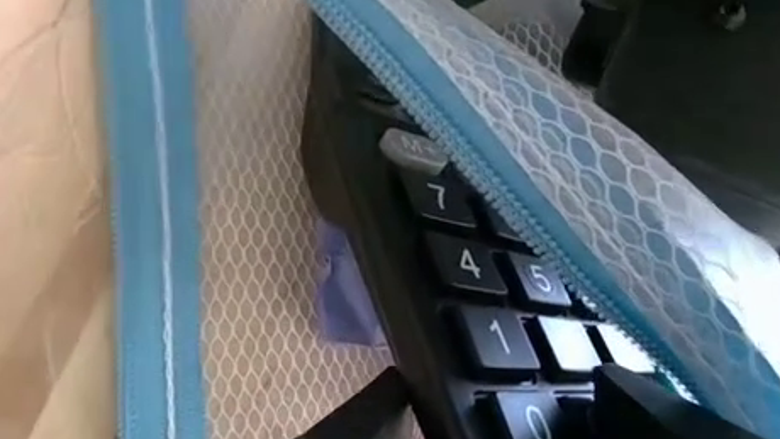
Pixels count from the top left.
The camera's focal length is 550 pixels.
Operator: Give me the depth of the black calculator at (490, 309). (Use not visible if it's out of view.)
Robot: Somewhere near 10.1 cm.
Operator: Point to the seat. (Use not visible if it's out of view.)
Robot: not visible
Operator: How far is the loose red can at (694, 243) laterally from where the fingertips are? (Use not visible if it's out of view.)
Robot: not visible
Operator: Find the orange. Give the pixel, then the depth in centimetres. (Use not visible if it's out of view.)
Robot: not visible
